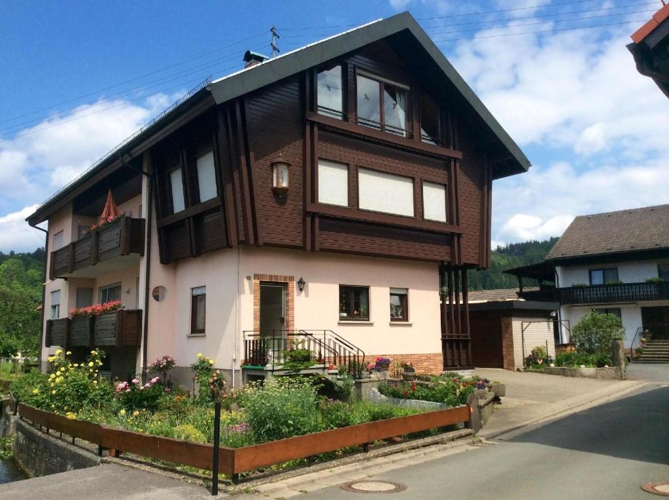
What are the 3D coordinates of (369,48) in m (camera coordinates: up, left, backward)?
(6.51, -1.14, -19.64)

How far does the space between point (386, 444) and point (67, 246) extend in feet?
56.4

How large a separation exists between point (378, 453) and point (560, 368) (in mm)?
15967

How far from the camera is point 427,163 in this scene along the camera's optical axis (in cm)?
2041

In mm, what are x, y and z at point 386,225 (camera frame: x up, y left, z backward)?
(773, -1605, -18891)

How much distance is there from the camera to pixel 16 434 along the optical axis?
16.8 metres

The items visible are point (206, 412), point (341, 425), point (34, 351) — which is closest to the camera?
point (341, 425)

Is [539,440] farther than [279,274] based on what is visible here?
No

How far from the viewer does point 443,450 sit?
11478 mm

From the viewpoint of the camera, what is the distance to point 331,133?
18.0m

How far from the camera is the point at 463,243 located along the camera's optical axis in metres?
21.2

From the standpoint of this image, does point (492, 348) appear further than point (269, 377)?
Yes

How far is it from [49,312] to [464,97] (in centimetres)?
2095

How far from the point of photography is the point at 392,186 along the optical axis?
63.5 ft

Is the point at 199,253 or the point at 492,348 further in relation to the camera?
the point at 492,348

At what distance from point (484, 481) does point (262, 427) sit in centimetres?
365

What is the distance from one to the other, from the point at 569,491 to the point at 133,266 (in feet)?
59.4

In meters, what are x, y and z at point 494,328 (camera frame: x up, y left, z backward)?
(-3.42, -6.96, -26.50)

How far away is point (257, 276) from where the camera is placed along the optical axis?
16.6 meters

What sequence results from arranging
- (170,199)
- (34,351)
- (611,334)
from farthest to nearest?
(34,351), (611,334), (170,199)

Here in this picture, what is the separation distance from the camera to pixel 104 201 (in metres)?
24.7

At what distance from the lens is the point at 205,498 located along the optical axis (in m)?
8.00

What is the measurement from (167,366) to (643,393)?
593 inches
